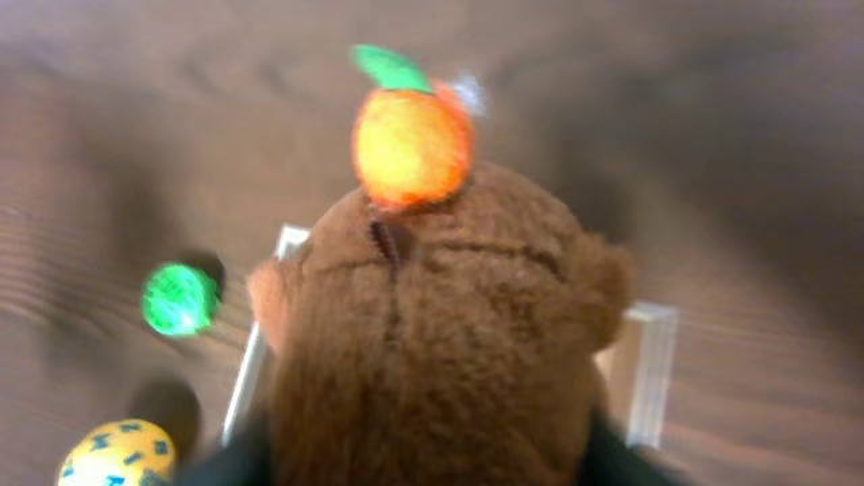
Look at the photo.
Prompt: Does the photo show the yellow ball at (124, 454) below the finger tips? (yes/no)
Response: Yes.

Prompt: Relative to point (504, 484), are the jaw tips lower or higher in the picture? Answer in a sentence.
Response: The jaw tips are higher in the picture.

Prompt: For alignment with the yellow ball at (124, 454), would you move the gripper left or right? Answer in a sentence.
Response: Compared with the jaws, the yellow ball at (124, 454) is off to the left.

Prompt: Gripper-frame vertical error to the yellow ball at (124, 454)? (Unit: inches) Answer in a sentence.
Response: For the arm to point straight at the yellow ball at (124, 454), its up/down shift in the gripper's frame is 6.8 in down.

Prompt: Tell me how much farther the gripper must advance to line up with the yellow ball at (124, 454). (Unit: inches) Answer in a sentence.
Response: Along the tool axis, the yellow ball at (124, 454) sits beyond the tool tip by 5.0 in.

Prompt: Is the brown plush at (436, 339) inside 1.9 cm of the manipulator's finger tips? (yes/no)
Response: No.

